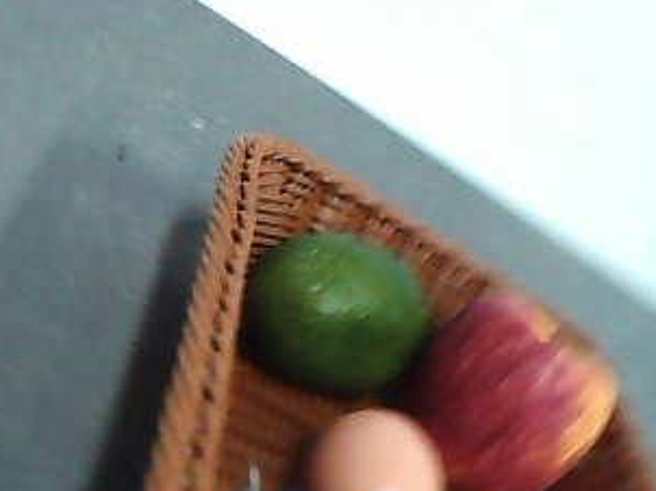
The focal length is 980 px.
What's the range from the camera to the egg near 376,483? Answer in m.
0.298 meters
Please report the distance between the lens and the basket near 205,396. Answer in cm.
24.7 centimeters
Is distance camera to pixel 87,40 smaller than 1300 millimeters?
yes
